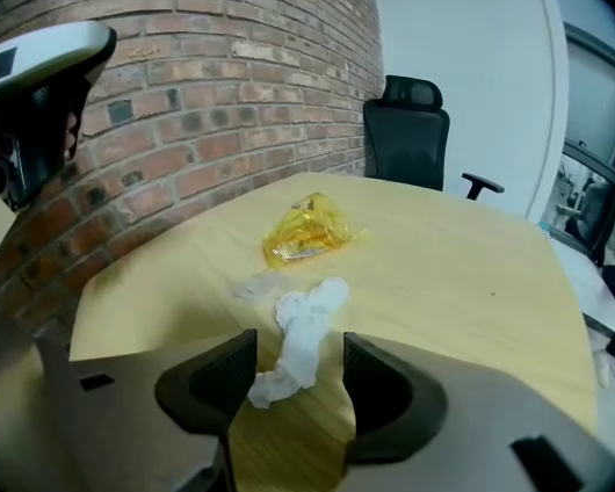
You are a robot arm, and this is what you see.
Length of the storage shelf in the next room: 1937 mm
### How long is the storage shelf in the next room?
The storage shelf in the next room is 1937 mm long.

### Check which of the tissue at column 302, row 335 and the yellow wrapper at column 304, row 231 is farther from the camera.
yellow wrapper

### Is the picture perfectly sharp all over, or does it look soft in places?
The picture looks a little soft in places, especially near the edges.

### Which object has the greater depth, the surface at column 153, row 262 or the surface at column 346, row 125?
surface at column 346, row 125

### is the surface at column 298, row 265 further away than 0.09 meters from cam
(Y/N)
Y.

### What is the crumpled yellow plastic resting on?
The pale wooden table

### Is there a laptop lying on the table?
No, there is no laptop on the table.

